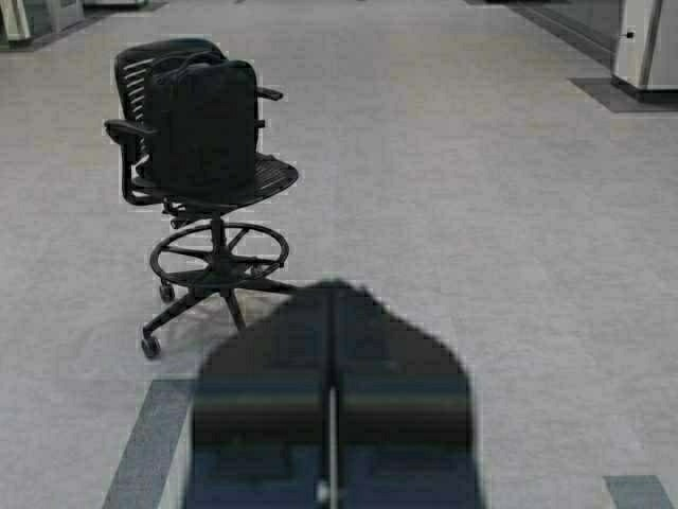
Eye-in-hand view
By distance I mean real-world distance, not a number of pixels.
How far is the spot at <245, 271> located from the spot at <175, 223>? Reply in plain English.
Taking depth into account, the spot at <245, 271> and the spot at <175, 223> are 0.276 m apart.
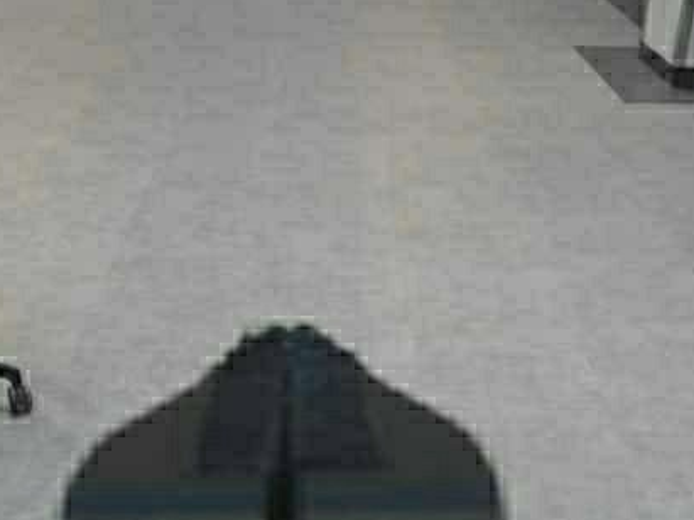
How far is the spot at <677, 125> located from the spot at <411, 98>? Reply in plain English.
Taking depth into account, the spot at <677, 125> and the spot at <411, 98> are 1.036 m apart.
